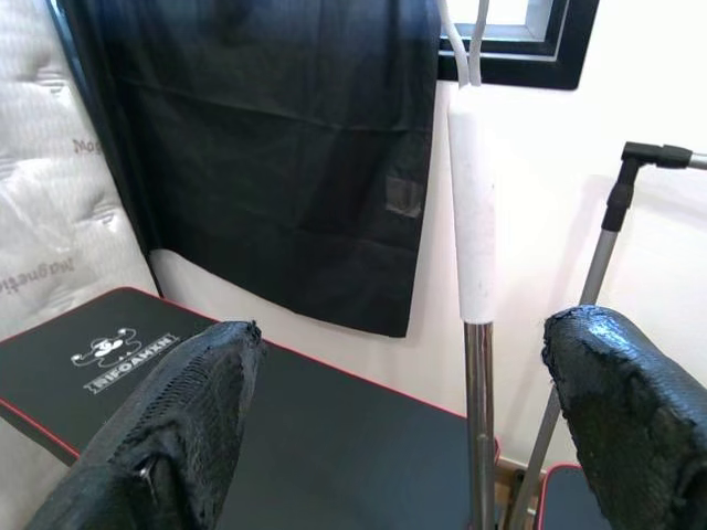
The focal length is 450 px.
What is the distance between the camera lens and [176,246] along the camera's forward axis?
1.01 metres

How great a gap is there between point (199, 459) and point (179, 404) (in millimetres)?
10

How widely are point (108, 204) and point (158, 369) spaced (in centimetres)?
98.1

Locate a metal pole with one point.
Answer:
[476, 419]

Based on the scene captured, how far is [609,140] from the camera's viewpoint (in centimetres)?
60.5

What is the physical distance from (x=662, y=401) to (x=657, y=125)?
649 millimetres

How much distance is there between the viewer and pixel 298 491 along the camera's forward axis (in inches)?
17.54

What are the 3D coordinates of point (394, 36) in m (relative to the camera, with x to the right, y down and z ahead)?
(0.056, -0.312, 0.615)

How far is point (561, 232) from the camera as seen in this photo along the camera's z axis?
67.8 cm

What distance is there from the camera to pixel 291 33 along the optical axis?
679mm

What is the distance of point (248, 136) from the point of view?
79.9 cm

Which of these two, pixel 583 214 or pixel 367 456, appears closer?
pixel 367 456

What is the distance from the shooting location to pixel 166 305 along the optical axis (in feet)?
2.42

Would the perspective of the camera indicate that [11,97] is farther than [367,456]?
Yes

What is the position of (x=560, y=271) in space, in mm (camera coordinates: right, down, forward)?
(325, 14, 702)

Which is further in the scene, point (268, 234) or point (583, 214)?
point (268, 234)

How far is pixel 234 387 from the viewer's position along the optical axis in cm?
8.7

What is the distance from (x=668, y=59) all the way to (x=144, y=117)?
88.6 centimetres
